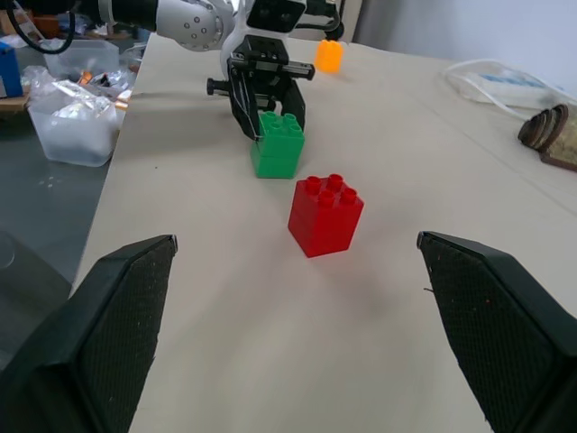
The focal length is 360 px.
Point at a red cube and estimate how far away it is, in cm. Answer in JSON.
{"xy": [327, 207], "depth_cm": 19.9}
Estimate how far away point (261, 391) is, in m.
0.149
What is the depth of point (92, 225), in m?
0.213
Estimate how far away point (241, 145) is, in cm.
32.4
